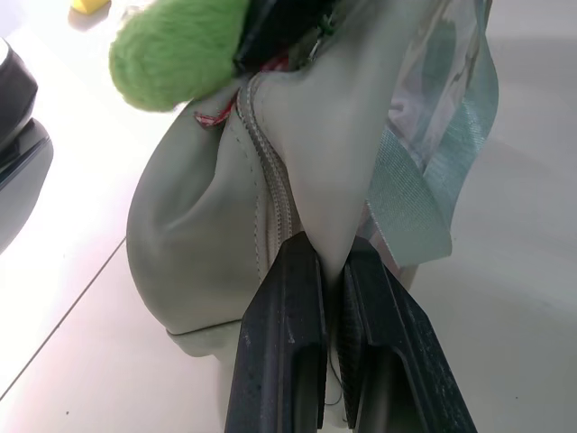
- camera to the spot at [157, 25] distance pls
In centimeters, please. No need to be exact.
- about 9 centimeters
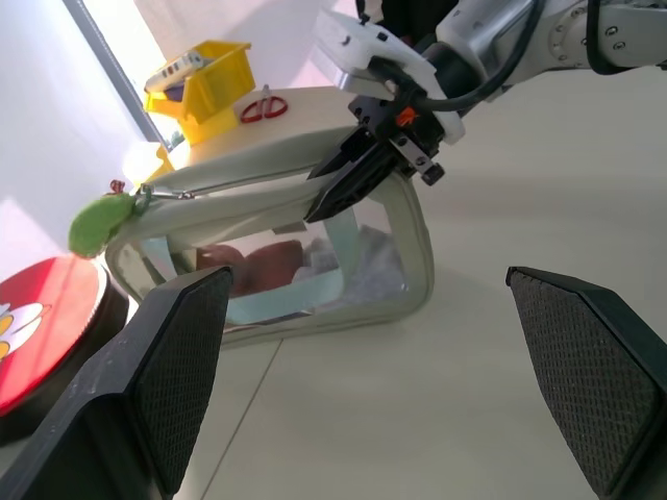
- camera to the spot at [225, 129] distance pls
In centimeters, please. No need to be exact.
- about 78 centimeters
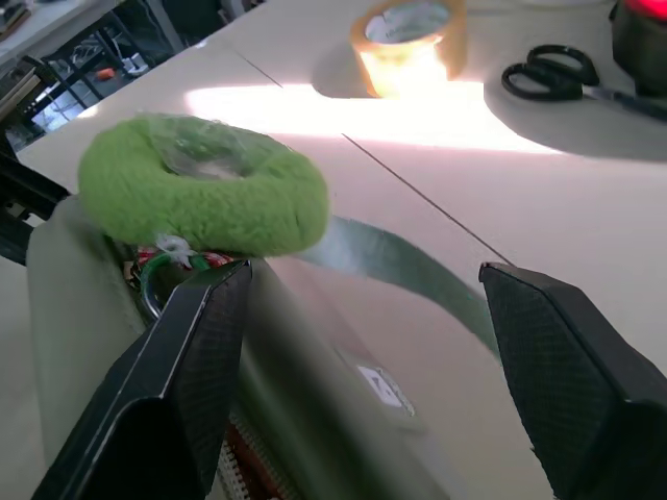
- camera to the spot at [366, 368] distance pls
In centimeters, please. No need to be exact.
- about 23 centimeters
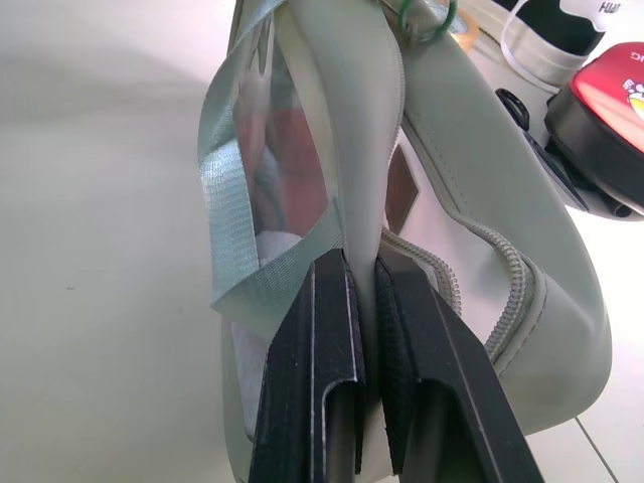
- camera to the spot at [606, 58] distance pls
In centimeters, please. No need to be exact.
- about 43 centimeters
